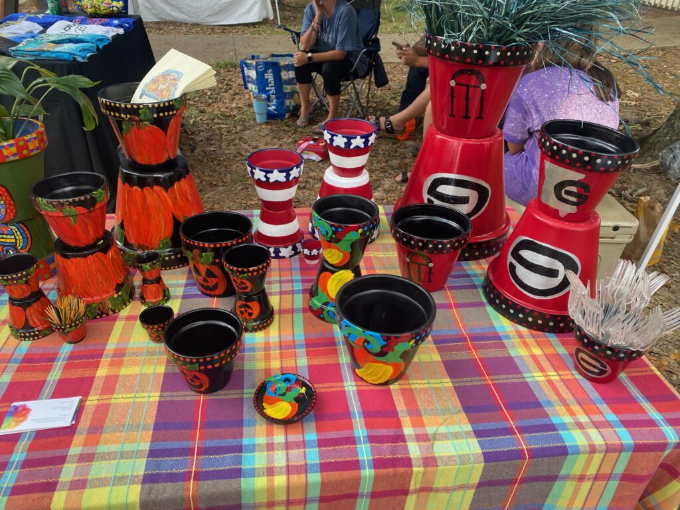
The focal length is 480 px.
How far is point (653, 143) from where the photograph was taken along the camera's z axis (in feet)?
9.98

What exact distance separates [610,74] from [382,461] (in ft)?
4.46

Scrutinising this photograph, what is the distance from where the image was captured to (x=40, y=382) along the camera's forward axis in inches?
29.4

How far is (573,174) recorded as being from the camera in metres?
0.76

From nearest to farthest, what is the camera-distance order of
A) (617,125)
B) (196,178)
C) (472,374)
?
(472,374) → (617,125) → (196,178)

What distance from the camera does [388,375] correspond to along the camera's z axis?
73 centimetres

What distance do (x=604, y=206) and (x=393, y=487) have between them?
1.24 m

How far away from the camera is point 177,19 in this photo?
20.1 feet

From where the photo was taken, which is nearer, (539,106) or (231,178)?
(539,106)

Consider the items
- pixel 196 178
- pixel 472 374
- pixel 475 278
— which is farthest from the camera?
pixel 196 178

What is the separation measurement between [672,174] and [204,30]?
530 centimetres

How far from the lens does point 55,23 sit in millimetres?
2457

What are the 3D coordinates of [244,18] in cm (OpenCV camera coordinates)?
(-123, -304, 616)

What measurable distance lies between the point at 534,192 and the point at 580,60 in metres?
0.52

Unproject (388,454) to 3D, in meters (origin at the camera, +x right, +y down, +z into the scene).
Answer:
(0.07, 0.27, 0.65)

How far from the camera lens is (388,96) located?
4152 mm

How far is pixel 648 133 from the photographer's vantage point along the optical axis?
3.38 meters

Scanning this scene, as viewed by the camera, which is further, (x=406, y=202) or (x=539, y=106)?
(x=539, y=106)

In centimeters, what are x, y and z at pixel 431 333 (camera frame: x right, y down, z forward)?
(17, 14, 88)

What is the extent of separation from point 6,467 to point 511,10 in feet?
3.28

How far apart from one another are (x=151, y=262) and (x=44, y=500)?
394mm

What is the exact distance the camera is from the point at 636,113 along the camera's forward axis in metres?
3.78

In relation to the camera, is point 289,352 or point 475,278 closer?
point 289,352
